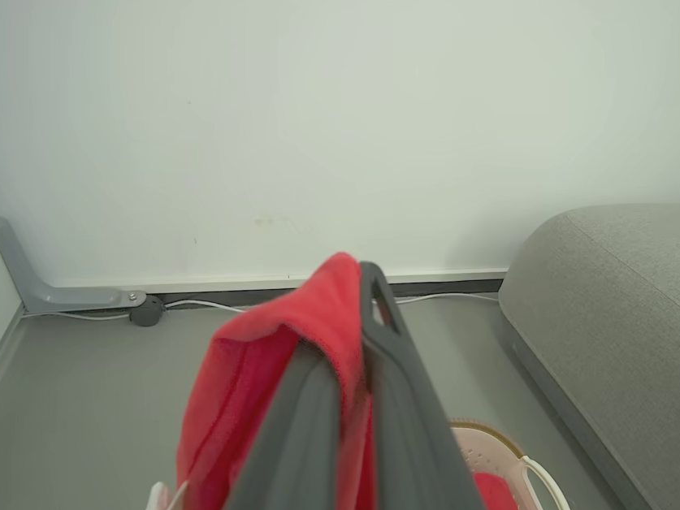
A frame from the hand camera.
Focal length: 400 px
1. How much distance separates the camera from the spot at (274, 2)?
50.1 cm
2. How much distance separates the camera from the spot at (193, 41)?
50.9 cm
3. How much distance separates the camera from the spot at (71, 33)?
47.3 cm
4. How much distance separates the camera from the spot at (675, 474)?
41.9 cm
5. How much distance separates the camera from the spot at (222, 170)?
62.1 cm
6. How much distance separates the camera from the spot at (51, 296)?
64.1 cm
